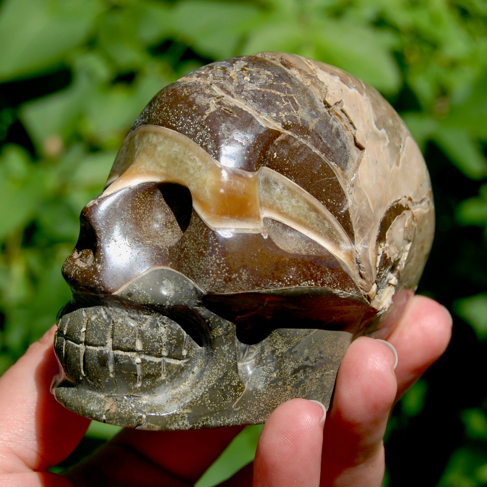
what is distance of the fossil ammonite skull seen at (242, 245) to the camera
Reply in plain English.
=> Approximately 20.2 centimetres.
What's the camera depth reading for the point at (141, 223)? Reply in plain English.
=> Around 21.1 centimetres.
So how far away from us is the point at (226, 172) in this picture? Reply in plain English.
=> About 20.2 centimetres.
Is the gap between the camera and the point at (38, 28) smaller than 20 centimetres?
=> No
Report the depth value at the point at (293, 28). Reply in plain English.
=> The depth is 28.2 centimetres.
